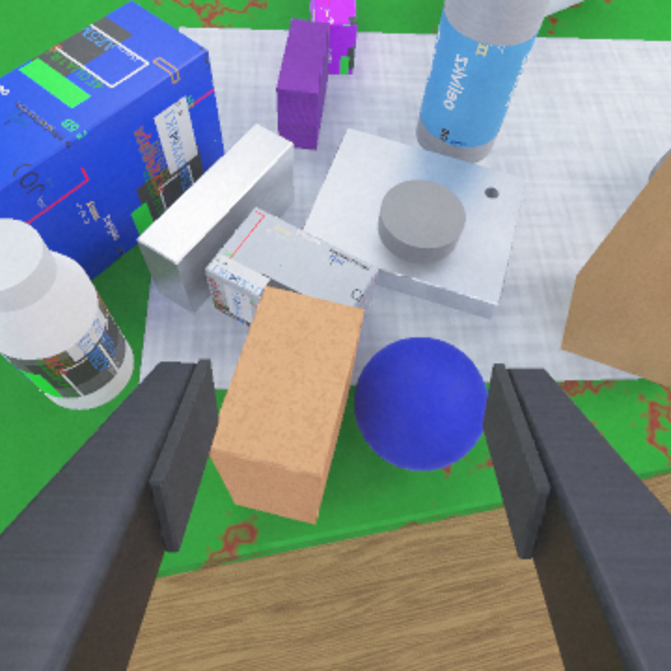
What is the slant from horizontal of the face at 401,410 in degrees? 37
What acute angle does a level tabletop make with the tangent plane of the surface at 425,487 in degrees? 0
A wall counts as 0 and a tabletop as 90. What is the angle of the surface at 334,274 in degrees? 90
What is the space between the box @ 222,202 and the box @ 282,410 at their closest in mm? 55
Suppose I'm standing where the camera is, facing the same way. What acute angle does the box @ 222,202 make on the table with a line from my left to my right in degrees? 57
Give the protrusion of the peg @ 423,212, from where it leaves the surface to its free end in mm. 13
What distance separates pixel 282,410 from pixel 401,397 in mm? 59
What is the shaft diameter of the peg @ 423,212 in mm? 44
